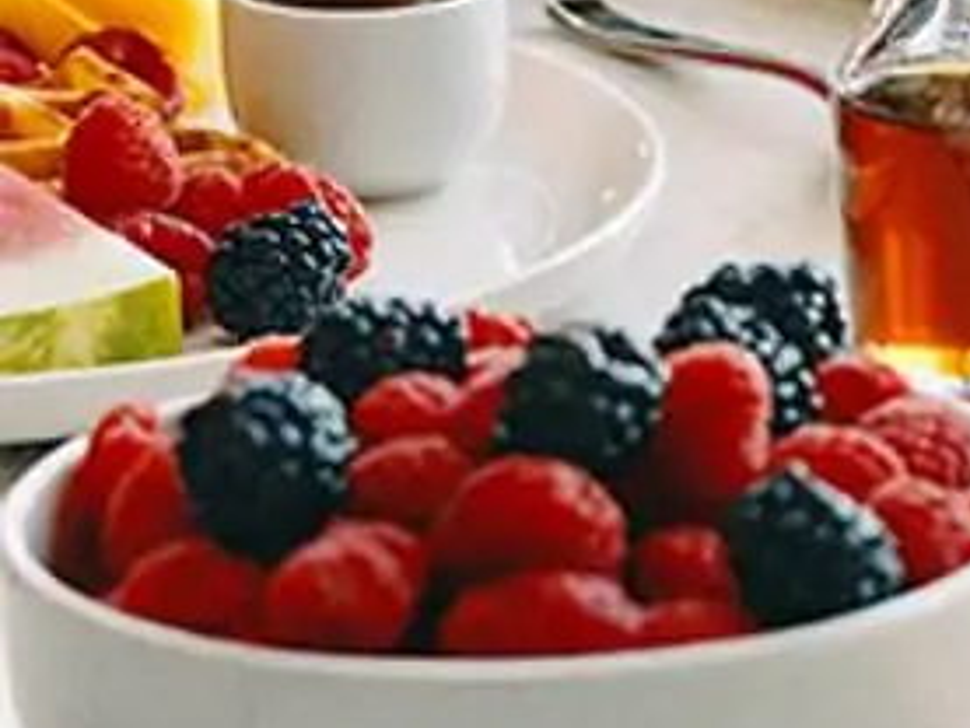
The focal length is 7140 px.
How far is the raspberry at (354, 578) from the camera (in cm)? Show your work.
Edge pixels: (265, 586), (425, 586)
True span ≈ 2.7 cm
Apparent span = 425 - 265 = 160 px
Depth = focal length · true span / apparent span = 7140 · 2.7 / 160 = 120.5 cm
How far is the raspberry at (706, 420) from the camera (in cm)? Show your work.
Edge pixels: (706, 342), (706, 520)
True span ≈ 3.0 cm
Apparent span = 520 - 342 = 178 px
Depth = focal length · true span / apparent span = 7140 · 3.0 / 178 = 120.3 cm
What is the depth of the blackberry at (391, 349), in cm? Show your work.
Edge pixels: (299, 367), (464, 327)
True span ≈ 3.0 cm
Apparent span = √((464 - 299)² + (367 - 327)²) = 170 px
Depth = focal length · true span / apparent span = 7140 · 3.0 / 170 = 126.0 cm
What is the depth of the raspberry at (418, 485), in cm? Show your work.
Edge pixels: (351, 471), (470, 471)
True span ≈ 2.0 cm
Apparent span = 470 - 351 = 119 px
Depth = focal length · true span / apparent span = 7140 · 2.0 / 119 = 120.0 cm
